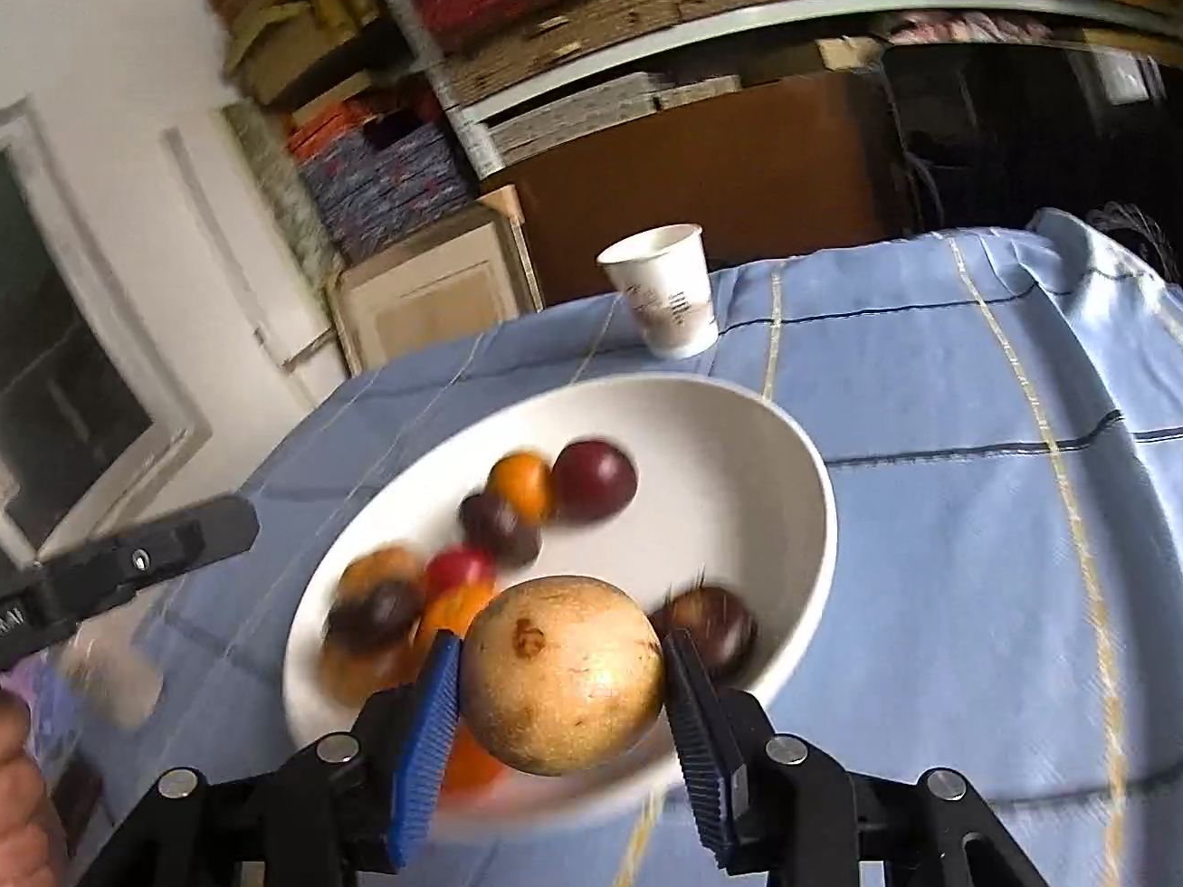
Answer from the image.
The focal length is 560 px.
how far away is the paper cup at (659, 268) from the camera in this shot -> 0.339 metres
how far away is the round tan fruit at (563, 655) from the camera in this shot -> 0.104 metres
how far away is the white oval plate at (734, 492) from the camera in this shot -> 0.246 metres
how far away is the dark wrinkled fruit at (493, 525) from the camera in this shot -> 0.244 metres
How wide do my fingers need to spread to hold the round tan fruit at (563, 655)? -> 0.041 metres
